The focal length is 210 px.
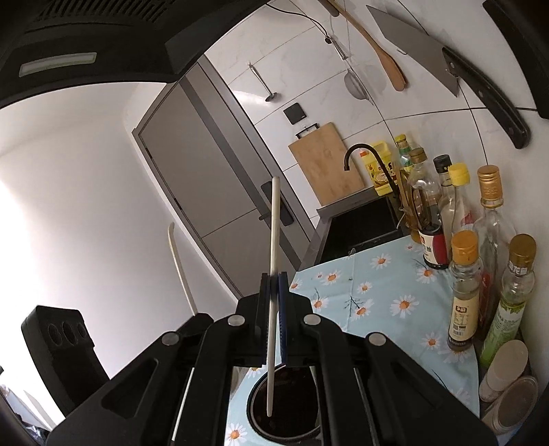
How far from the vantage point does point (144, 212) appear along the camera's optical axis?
136.7 cm

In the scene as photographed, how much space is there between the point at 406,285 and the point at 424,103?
38.3cm

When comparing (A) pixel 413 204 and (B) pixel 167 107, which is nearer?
(A) pixel 413 204

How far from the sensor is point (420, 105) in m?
0.29

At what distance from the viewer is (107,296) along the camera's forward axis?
95.0 centimetres

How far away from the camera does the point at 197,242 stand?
1.61m

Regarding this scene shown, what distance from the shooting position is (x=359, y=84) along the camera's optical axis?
63.7 centimetres

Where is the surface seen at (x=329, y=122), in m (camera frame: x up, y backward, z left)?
(0.505, -0.897, -0.274)

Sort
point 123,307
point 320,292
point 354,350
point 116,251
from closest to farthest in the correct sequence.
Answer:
point 354,350
point 320,292
point 123,307
point 116,251

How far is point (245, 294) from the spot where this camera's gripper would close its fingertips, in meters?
1.69

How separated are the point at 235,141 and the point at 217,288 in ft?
3.88

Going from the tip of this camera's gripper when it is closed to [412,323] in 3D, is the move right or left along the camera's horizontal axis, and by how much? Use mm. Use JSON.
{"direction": "right", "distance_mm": 258}

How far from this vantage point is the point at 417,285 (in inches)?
14.34

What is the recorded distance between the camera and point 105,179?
114.5 cm

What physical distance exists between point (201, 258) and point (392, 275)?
4.949 feet

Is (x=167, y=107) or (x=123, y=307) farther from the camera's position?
(x=167, y=107)

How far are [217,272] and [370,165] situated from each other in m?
1.40

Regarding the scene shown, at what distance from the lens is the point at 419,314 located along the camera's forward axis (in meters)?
0.30

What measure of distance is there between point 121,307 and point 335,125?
1.60m

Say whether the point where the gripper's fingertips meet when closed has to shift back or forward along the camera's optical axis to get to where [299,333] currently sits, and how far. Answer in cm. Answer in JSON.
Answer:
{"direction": "back", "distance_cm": 5.2}

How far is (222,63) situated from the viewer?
35.86 inches

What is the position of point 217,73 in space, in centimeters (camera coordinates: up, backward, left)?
(89.0, -95.3, 31.9)

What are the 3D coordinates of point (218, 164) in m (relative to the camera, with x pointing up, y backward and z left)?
(0.392, -1.251, 0.340)

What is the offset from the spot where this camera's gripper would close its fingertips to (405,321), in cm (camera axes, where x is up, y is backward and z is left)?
(-14.2, -18.1, -24.9)

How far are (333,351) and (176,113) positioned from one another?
153.5 cm

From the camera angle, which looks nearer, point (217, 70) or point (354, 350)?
point (354, 350)

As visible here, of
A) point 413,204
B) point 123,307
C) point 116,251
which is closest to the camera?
point 413,204
